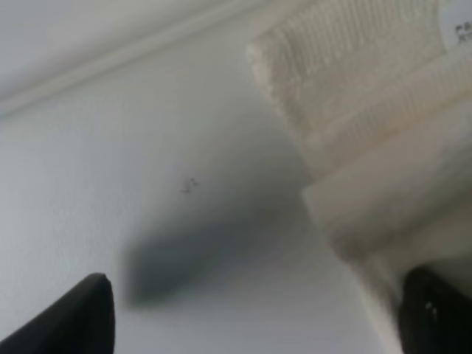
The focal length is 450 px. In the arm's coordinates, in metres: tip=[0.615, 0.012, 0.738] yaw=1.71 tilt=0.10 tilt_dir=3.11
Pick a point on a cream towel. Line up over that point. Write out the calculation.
Cream towel: pixel (376, 125)
Going straight down, the gripper lands at: (252, 288)
Gap right in the picture: about 0.030 m
Gap up in the picture: about 0.045 m
Picture right, in the arm's axes = (cos(yaw), sin(yaw)) = (cos(1.71), sin(1.71)) = (-0.139, 0.990)
Picture up, in the arm's axes = (-sin(yaw), cos(yaw)) = (-0.990, -0.139)
Move = gap right * picture right + gap up * picture up = 0.030 * (-0.139, 0.990) + 0.045 * (-0.990, -0.139) = (-0.049, 0.023) m
New position = tip + move = (0.615, 0.012) + (-0.049, 0.023) = (0.566, 0.035) m
Length of the move = sqrt((-0.049)^2 + 0.023^2) = 0.054 m
Lined up before moving (within 0.02 m)? 0.054 >= 0.02, so no
